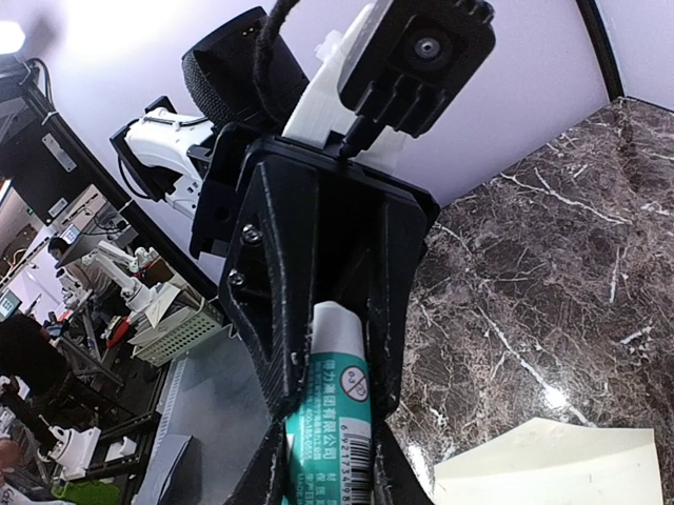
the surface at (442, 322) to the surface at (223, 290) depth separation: 32 cm
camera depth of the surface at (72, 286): 286 cm
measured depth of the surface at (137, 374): 290 cm
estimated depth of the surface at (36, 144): 62 cm
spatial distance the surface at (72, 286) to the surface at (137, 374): 105 cm
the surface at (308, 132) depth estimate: 14 cm
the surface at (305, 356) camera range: 9 cm
